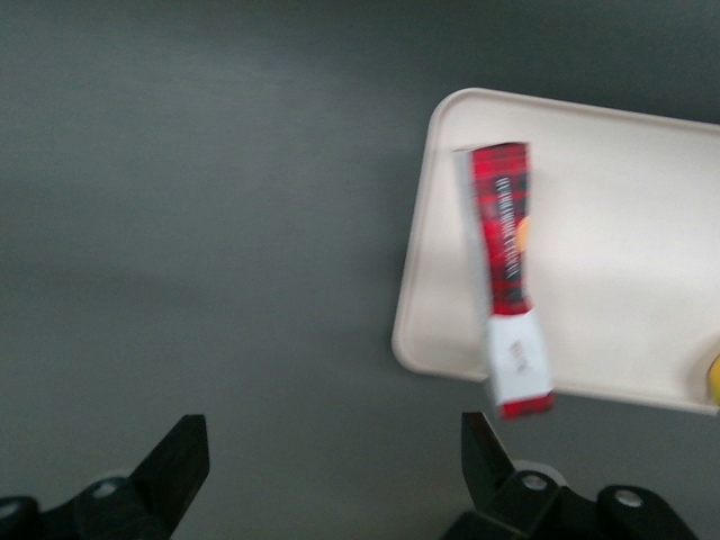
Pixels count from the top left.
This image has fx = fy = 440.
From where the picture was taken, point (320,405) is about 45.3 centimetres away.
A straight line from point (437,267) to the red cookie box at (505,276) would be 9.5 centimetres long.
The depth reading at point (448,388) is 44.6 centimetres.
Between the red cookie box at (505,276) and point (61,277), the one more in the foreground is the red cookie box at (505,276).
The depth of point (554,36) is 36.5 centimetres.
